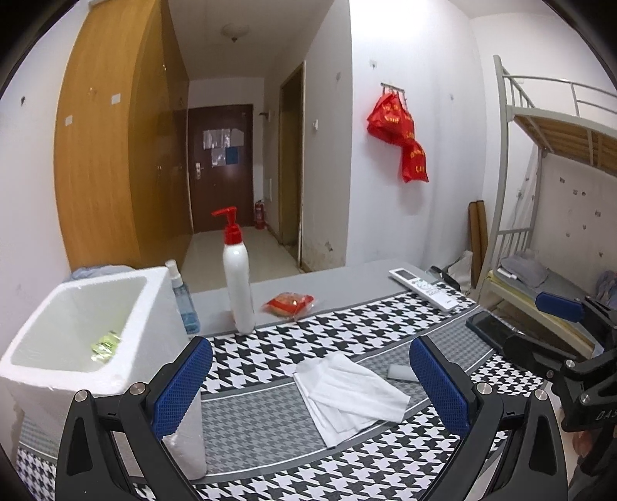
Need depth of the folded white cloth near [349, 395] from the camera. Roughly 25.4cm from the viewpoint.
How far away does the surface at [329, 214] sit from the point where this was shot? 163.5cm, roughly.
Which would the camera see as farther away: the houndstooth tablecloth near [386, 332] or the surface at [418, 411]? It's the houndstooth tablecloth near [386, 332].
